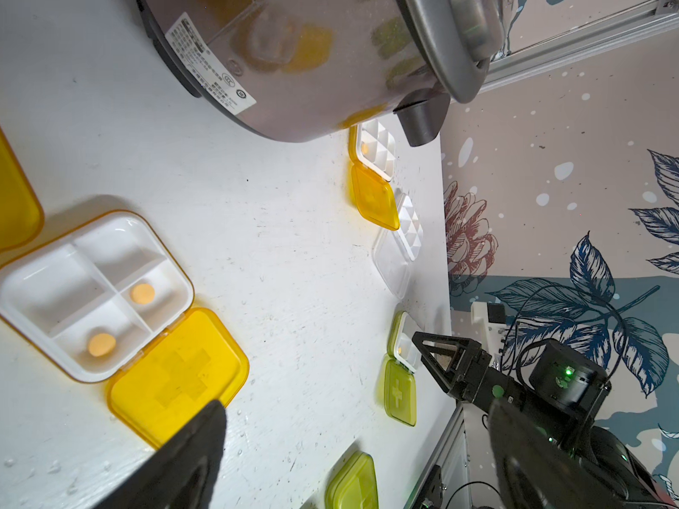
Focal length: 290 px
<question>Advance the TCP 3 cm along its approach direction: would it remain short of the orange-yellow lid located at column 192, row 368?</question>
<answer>Yes.</answer>
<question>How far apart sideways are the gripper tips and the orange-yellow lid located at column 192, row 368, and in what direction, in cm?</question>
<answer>left by 11.2</answer>
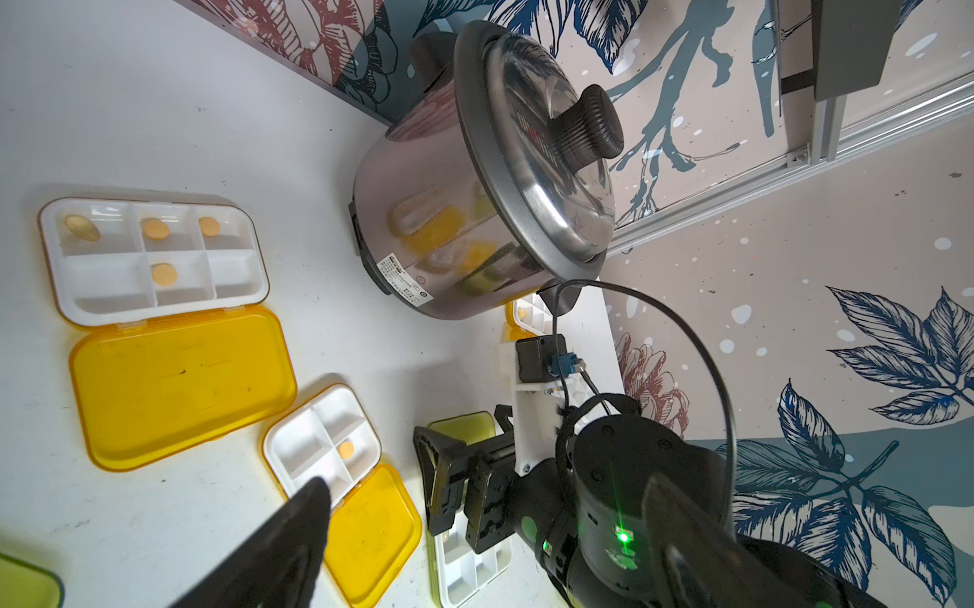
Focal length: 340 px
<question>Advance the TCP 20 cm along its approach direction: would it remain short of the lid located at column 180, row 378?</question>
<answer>No.</answer>
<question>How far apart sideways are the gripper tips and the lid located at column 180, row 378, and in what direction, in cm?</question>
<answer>left by 18.1</answer>
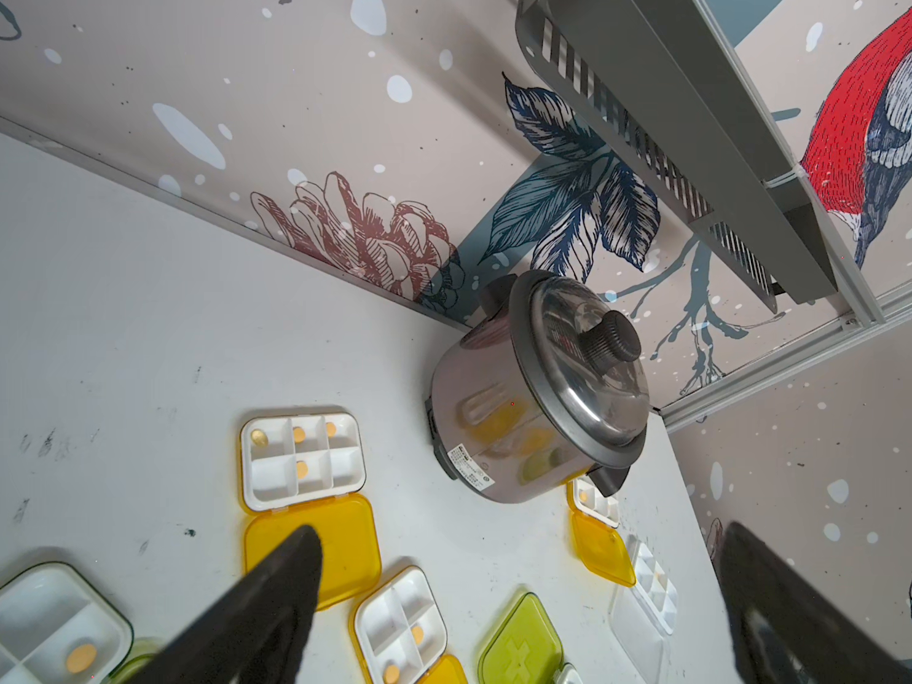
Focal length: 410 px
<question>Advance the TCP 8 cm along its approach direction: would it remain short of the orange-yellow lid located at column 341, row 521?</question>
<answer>Yes.</answer>
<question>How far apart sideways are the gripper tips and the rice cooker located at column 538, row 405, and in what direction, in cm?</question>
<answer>right by 1.8</answer>
